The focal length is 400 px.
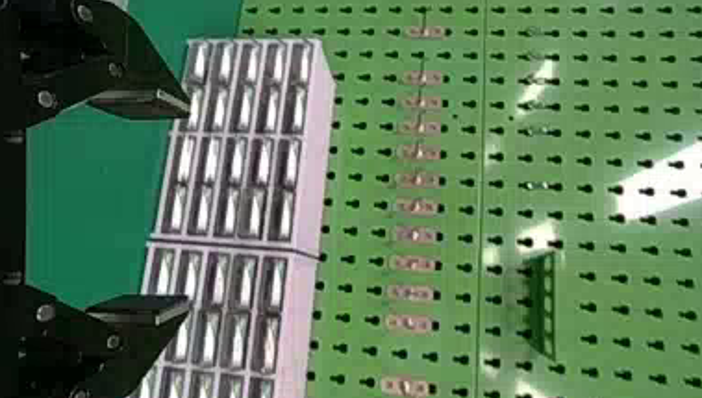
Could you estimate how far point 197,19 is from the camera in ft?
2.273

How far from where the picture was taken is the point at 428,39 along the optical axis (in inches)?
30.46

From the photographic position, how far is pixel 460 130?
725 millimetres

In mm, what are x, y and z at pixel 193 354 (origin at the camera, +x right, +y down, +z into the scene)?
(-213, 211, 540)

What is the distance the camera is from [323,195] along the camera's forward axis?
721mm

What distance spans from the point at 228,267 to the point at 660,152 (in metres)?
0.731

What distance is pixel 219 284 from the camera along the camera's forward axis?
554 millimetres

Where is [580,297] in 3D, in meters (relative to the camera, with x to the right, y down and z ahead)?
(0.375, 0.160, 0.636)

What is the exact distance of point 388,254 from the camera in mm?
693

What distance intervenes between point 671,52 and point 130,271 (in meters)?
0.966

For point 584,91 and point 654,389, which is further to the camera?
point 584,91

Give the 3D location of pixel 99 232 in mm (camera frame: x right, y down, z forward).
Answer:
(-314, 42, 502)

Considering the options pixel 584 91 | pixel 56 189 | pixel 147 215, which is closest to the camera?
pixel 56 189

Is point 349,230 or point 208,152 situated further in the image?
point 349,230

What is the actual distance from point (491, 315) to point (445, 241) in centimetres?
14.2

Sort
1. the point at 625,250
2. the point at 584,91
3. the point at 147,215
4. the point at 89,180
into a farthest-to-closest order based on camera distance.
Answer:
the point at 584,91 > the point at 625,250 > the point at 147,215 > the point at 89,180

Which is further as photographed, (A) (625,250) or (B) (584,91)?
(B) (584,91)

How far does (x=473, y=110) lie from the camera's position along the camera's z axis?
73.0cm

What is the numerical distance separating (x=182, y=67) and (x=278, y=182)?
26.4 centimetres

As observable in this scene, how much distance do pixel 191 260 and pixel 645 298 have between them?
70.5cm

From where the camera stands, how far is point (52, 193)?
17.16 inches

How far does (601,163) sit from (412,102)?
347 mm

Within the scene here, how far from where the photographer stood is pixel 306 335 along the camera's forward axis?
65.3cm
